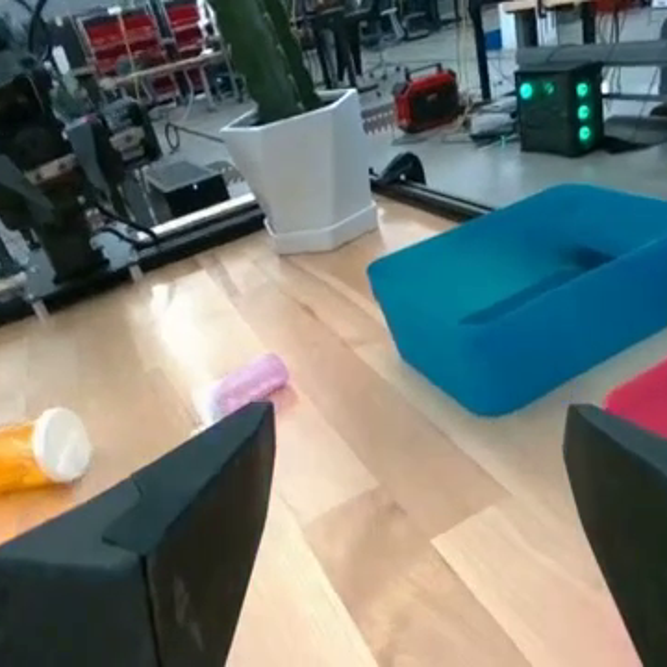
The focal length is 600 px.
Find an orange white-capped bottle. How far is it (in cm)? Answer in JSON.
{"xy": [32, 454], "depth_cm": 36.2}
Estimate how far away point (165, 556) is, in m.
0.061
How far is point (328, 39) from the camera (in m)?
5.266
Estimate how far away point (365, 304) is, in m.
0.511
